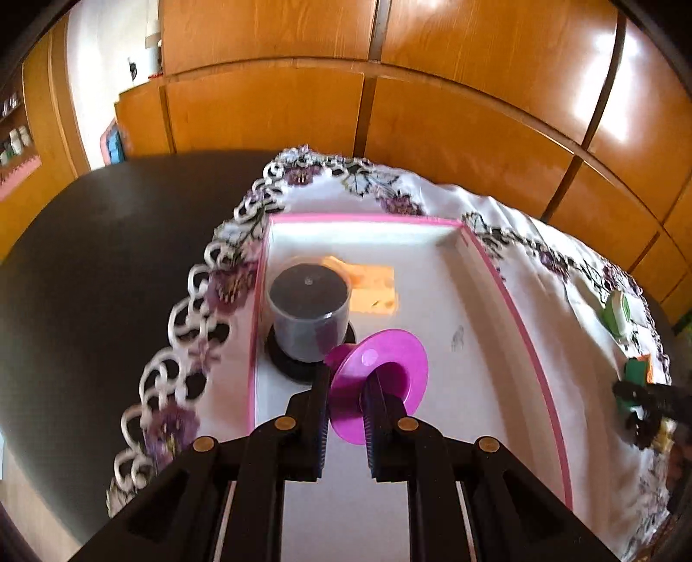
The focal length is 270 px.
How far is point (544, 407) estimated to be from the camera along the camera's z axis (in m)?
0.14

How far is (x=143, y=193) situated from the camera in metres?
0.30

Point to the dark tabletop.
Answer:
(87, 268)

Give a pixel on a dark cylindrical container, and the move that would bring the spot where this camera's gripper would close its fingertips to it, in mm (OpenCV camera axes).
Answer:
(308,315), offset (-15, -29, -15)

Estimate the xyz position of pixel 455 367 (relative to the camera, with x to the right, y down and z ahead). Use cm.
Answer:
(8.1, 4.8, 17.8)

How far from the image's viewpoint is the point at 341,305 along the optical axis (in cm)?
12.1

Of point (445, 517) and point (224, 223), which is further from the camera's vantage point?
point (224, 223)

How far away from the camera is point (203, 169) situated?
33.7 cm

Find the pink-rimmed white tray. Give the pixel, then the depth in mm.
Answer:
(519,337), 171 mm

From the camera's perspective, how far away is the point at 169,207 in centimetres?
27.4

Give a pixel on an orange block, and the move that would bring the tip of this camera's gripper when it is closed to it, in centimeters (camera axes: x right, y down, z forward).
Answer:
[373,289], offset (2.0, -4.3, 4.8)

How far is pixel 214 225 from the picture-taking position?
9.96 inches

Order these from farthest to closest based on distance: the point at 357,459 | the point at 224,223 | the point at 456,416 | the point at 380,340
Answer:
the point at 224,223, the point at 456,416, the point at 357,459, the point at 380,340

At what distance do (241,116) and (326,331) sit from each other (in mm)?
444

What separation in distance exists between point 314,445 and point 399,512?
10.6 cm

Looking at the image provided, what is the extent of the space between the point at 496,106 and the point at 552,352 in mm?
360

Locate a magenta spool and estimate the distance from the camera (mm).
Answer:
(411, 354), 114 mm

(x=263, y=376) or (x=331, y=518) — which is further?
(x=263, y=376)

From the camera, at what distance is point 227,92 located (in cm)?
31.6

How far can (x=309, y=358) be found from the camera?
14.1cm

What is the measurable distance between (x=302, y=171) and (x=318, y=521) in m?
0.37

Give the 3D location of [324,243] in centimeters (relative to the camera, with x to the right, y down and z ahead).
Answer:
(-1.8, -5.3, 23.5)
